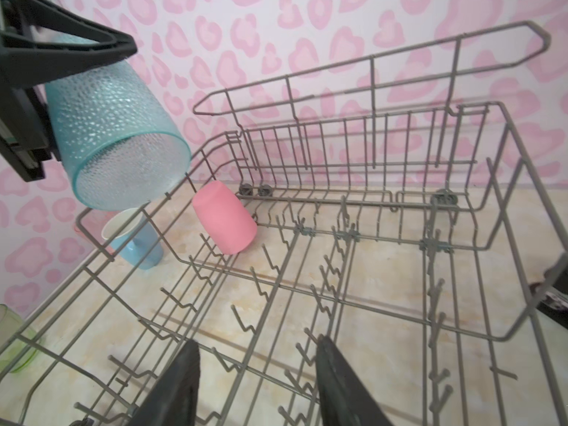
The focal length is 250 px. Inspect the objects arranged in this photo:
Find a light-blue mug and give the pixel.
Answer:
(136, 241)

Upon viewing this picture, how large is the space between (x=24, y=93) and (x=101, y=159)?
58mm

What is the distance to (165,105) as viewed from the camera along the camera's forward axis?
0.62m

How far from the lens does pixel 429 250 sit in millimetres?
360

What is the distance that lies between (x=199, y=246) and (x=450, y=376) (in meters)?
0.43

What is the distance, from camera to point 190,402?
0.08 meters

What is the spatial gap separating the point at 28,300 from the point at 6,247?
13.0cm

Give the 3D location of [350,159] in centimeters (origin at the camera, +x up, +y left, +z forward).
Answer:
(10.7, -13.8, 55.1)

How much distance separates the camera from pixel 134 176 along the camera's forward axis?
0.534 feet

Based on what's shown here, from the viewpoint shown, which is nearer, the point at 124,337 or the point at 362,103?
the point at 124,337

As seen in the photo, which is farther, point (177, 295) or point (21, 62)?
point (177, 295)

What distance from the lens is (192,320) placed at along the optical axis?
0.37 meters

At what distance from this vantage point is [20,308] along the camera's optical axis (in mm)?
507

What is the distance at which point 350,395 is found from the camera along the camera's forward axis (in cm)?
6.8

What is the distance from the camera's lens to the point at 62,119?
0.450ft

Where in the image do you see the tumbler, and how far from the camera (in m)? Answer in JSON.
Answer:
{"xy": [117, 142], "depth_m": 0.136}

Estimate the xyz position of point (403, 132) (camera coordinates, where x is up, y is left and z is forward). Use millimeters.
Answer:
(140, -218, 485)

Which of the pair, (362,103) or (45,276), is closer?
(362,103)

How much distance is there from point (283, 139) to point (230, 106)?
0.477 feet
